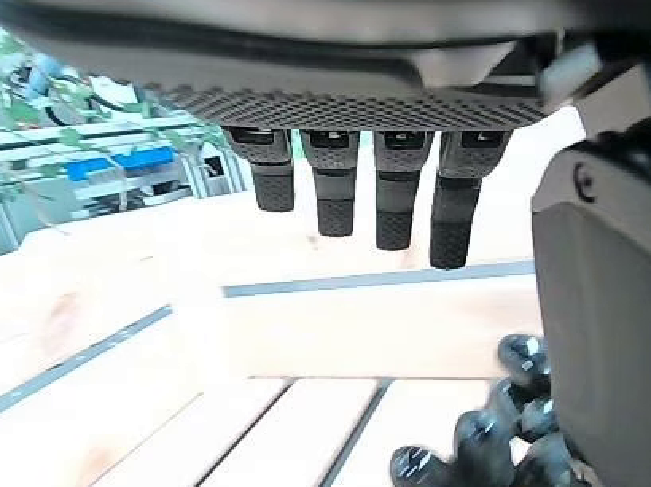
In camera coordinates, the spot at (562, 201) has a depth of 7.4cm.
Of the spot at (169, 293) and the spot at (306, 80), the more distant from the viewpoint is the spot at (169, 293).
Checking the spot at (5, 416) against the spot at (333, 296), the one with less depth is the spot at (5, 416).
